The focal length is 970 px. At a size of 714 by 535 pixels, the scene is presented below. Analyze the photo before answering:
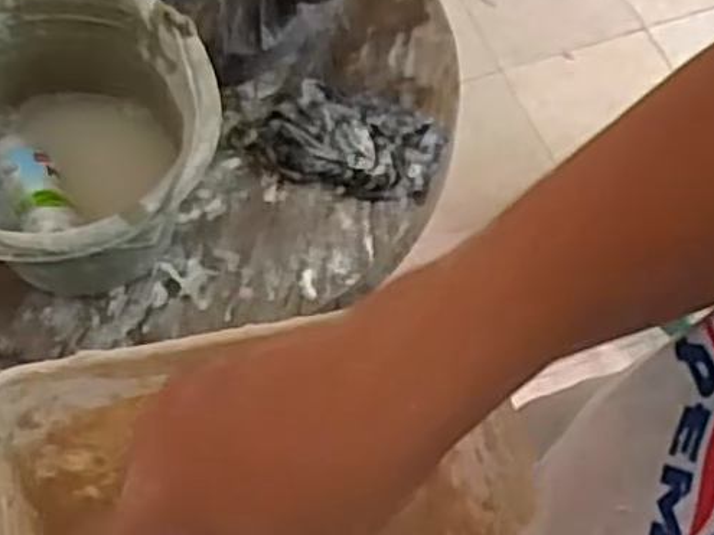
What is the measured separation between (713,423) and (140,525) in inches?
7.70

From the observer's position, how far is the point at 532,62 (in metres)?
1.906

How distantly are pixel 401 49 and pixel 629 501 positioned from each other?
2.135 ft

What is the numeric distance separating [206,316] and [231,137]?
0.611ft

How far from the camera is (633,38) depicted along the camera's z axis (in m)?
1.957

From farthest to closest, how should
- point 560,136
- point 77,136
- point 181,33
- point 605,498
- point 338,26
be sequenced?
point 560,136 > point 338,26 > point 77,136 > point 181,33 > point 605,498

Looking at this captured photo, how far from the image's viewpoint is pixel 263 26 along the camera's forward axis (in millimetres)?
870

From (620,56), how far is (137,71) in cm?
135.2

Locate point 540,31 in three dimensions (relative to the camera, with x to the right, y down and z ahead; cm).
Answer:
(36.5, -47.2, 198.2)

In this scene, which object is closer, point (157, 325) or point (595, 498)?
point (595, 498)

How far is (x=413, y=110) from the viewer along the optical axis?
0.892 metres

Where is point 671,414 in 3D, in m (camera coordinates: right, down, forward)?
(0.116, 0.054, 0.360)

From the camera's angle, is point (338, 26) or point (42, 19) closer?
point (42, 19)

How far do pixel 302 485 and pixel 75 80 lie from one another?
624 mm

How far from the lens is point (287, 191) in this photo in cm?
85.0

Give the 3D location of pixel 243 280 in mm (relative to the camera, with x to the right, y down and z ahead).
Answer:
(-95, 11, 803)

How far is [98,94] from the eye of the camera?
834 mm

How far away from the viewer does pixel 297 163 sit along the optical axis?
2.812ft

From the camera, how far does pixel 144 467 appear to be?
0.945 ft

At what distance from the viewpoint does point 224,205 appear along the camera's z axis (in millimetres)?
853

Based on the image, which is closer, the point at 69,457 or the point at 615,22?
the point at 69,457

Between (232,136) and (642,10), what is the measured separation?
1.399 metres

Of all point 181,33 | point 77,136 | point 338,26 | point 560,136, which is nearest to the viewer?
point 181,33
